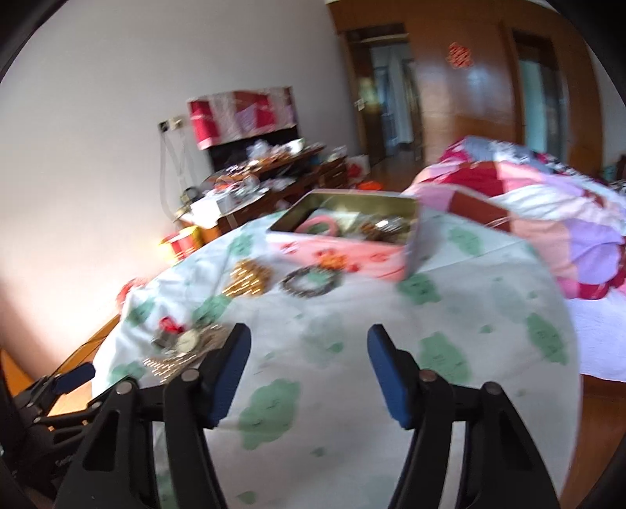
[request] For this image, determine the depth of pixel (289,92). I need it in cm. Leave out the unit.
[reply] 164.5
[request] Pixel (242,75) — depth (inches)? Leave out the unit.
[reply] 56.0
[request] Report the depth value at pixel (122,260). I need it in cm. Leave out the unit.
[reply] 118.6
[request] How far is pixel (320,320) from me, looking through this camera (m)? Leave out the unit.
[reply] 0.244
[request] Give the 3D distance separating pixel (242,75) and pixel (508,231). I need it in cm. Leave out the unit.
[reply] 202.7
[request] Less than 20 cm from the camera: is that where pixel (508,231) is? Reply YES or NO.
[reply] NO
